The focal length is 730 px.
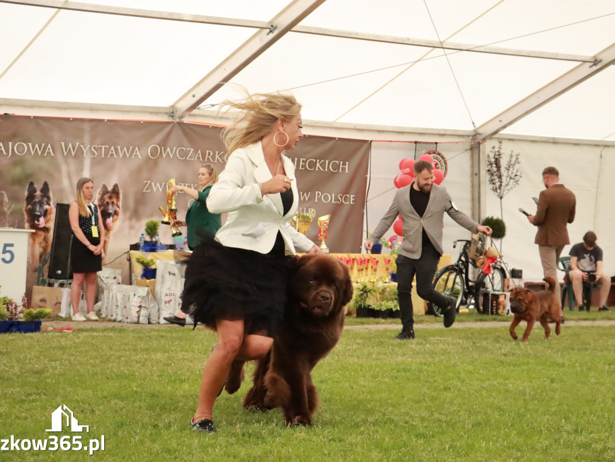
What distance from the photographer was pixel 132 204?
12.8m

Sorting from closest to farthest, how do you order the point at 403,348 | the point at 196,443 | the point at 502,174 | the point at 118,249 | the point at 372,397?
the point at 196,443 < the point at 372,397 < the point at 403,348 < the point at 118,249 < the point at 502,174

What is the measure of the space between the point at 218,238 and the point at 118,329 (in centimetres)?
567

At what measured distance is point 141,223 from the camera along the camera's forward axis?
12.9 m

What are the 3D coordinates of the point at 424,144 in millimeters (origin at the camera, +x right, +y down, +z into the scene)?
(2381, -1755, 14845)

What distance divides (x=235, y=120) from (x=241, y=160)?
15.4 inches

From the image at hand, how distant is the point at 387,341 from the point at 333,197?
6.48 metres

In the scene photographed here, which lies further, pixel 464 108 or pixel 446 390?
pixel 464 108

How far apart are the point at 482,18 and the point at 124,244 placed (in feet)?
23.0

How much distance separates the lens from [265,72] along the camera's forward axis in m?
12.0

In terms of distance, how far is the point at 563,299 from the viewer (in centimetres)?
1479

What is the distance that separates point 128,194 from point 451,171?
21.4ft

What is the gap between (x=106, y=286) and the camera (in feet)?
38.5

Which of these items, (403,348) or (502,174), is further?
(502,174)

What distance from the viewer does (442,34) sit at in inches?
452

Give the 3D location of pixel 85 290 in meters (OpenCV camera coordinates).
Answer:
(-3.44, 0.93, 11.29)

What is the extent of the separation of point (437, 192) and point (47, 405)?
5.17 metres

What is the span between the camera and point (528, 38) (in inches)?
460

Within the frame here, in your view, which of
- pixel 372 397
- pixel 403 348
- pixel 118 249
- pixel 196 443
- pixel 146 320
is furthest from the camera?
pixel 118 249

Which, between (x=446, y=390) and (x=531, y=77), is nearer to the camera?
(x=446, y=390)

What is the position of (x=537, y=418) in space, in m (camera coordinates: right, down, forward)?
(1.35, 1.10, 4.29)

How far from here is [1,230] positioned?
9426 mm

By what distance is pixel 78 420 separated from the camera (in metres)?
4.03
